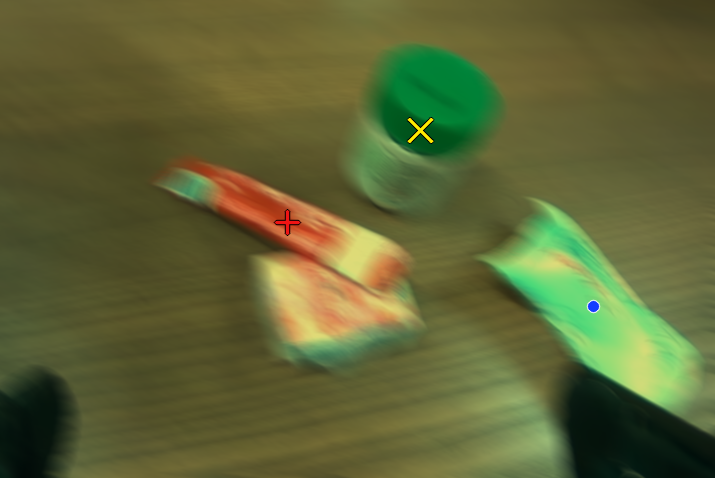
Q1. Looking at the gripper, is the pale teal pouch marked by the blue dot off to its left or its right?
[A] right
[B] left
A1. A

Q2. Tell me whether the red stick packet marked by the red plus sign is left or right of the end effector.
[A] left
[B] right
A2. A

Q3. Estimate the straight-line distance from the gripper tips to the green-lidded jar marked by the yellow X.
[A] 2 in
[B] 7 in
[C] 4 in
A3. B

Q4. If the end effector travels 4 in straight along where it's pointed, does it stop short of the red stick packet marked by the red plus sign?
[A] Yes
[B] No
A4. A

